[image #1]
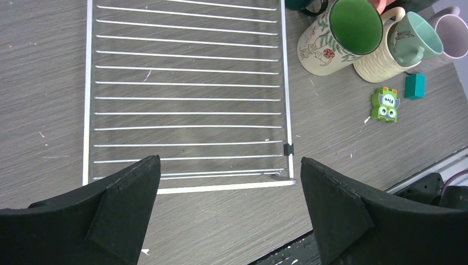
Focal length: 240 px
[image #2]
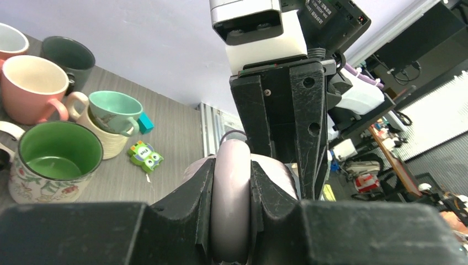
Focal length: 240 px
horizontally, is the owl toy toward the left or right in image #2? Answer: left
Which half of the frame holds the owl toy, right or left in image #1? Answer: right
